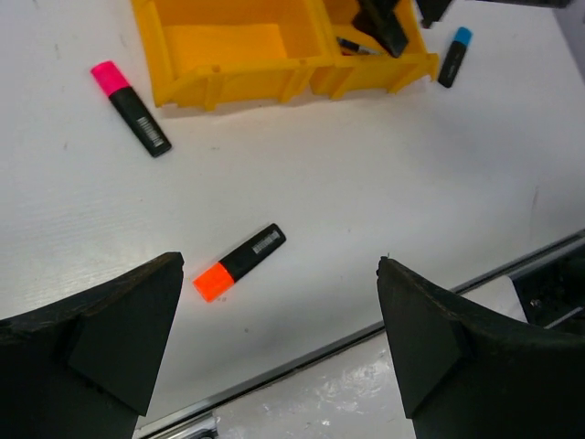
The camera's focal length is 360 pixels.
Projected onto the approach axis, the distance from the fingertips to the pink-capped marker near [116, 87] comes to 9.7 inches.
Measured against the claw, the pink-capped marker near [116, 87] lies left.
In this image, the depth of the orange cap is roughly 13.7 inches.
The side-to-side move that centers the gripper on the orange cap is 2.7 inches left.
